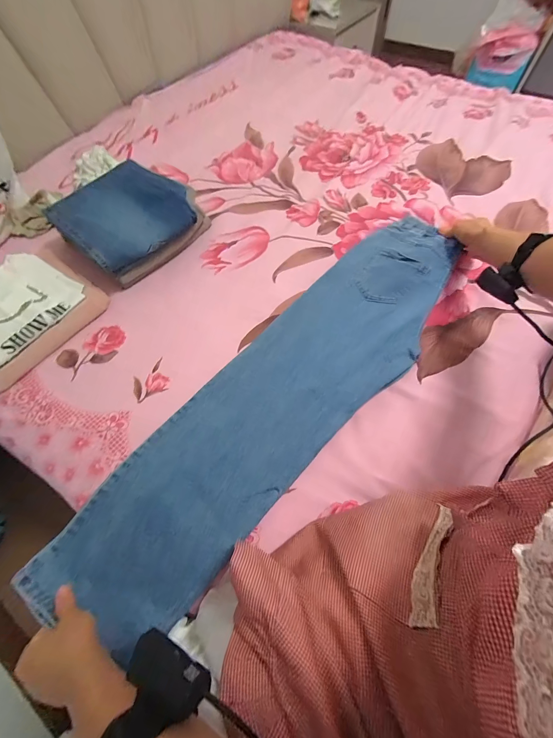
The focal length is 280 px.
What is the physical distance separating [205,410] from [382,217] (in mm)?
638

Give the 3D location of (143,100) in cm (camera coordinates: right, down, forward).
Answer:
(-42.8, -86.2, 89.9)

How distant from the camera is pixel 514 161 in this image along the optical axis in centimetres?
79.4

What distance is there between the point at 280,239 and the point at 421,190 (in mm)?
422

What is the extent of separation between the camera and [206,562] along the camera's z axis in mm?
392

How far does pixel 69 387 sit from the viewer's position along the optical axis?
51.2cm

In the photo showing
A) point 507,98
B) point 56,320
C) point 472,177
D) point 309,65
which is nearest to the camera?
point 56,320

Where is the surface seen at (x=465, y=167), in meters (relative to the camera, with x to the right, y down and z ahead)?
(0.541, -0.576, 0.803)

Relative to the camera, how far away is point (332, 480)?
45.5 centimetres

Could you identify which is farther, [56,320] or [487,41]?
[487,41]

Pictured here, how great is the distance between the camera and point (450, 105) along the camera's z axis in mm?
948

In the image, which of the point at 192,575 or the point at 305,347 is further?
the point at 305,347

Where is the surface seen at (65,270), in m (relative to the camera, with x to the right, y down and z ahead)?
(-0.460, -0.216, 0.612)

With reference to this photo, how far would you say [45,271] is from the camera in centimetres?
58.7

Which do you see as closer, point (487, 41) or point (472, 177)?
point (472, 177)

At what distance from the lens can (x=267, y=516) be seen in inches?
17.00

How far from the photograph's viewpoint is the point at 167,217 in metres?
0.613

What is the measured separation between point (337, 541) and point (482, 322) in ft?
1.667

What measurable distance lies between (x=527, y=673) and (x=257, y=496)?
32.6cm

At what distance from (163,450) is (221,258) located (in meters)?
0.451

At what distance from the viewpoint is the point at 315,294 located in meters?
0.574

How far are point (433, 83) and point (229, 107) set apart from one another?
0.767 meters

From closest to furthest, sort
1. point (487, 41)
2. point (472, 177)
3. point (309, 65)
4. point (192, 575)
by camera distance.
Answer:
1. point (192, 575)
2. point (472, 177)
3. point (309, 65)
4. point (487, 41)
